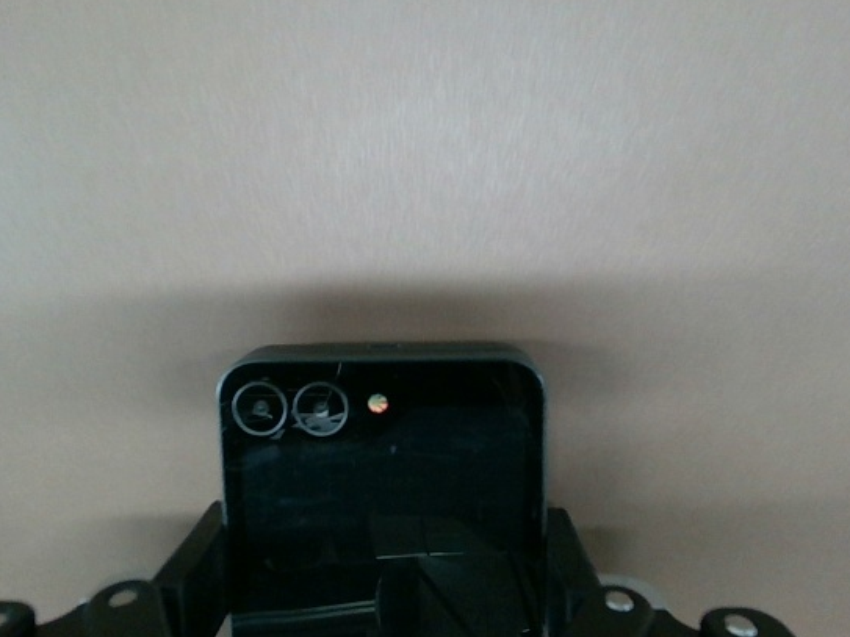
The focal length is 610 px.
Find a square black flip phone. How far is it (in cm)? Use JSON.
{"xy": [385, 464], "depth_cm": 13.5}
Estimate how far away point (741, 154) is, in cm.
14.3
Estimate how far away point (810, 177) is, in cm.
14.3
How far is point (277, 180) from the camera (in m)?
0.147
